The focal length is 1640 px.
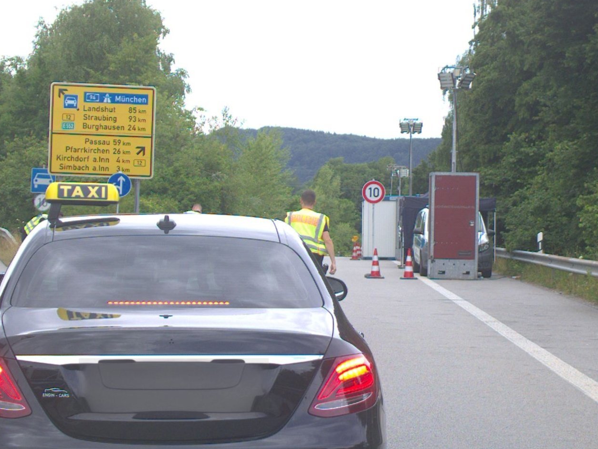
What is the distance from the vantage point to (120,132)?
170 ft

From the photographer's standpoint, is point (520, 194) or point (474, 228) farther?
point (520, 194)

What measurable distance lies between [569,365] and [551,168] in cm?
4112

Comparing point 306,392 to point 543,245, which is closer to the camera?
point 306,392

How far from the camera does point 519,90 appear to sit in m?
60.1

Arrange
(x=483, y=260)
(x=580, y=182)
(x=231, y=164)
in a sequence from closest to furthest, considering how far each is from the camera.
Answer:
1. (x=483, y=260)
2. (x=580, y=182)
3. (x=231, y=164)

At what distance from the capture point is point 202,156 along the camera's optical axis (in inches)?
2434

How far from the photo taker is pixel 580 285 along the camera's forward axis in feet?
114

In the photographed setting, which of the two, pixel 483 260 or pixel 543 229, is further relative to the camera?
pixel 543 229

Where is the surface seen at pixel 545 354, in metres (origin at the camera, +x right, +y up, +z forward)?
(2.68, -1.41, 17.83)

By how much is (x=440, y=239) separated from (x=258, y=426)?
125 ft

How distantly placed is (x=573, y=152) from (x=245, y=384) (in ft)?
156

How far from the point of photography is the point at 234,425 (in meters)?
6.08

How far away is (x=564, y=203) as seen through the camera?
47.0 m

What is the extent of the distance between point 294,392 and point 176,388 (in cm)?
44

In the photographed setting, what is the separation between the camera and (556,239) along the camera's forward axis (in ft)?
136

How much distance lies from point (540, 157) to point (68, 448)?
52.4m

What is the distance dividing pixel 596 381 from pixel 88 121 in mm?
38079

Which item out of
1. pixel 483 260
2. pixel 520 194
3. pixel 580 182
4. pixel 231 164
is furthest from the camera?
pixel 231 164

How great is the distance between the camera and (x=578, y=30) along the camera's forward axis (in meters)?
42.6

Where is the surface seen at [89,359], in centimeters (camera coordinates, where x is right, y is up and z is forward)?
(-78, -50, 605)

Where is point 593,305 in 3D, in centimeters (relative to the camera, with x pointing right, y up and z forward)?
(510, -140, 2833)

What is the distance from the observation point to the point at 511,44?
62121 mm
